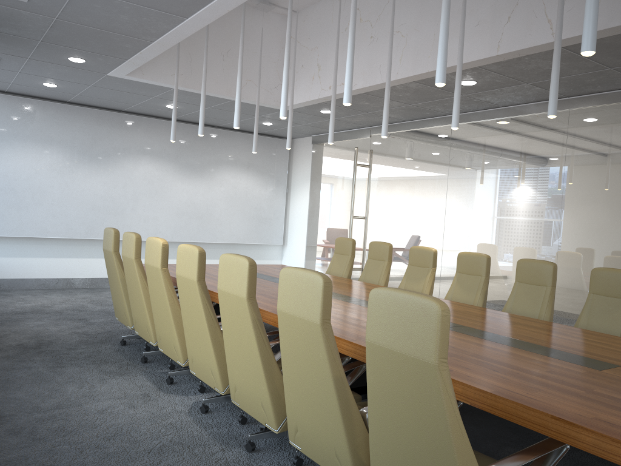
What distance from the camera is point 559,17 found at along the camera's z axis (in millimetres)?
4325

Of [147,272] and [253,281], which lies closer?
[253,281]

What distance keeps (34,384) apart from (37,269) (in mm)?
5742

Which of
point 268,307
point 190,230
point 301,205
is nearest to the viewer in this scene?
point 268,307

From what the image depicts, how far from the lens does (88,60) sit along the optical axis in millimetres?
6955

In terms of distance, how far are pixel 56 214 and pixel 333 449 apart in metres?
8.63

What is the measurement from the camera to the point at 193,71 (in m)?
8.12

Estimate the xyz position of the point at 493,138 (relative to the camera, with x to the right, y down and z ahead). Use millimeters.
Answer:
(2777, -1427, 8141)

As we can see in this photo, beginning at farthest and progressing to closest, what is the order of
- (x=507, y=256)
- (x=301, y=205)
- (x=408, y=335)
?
(x=301, y=205) > (x=507, y=256) > (x=408, y=335)

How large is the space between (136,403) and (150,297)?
1.03 m

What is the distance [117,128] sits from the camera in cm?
1044

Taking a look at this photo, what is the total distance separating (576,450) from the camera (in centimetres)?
423

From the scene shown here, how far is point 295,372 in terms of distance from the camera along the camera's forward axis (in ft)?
10.1

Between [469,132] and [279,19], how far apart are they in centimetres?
362

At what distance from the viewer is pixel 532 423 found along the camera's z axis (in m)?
2.44

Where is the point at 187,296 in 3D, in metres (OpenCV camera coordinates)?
(-0.98, 0.51, 4.30)

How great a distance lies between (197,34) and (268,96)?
1.47 metres

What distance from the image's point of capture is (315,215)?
1189cm

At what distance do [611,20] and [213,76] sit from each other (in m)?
5.54

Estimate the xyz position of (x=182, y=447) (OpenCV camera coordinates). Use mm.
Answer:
(-909, 1519, 3812)

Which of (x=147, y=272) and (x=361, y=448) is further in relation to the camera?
(x=147, y=272)

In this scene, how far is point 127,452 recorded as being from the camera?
3.67 metres

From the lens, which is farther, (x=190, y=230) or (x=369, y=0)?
(x=190, y=230)
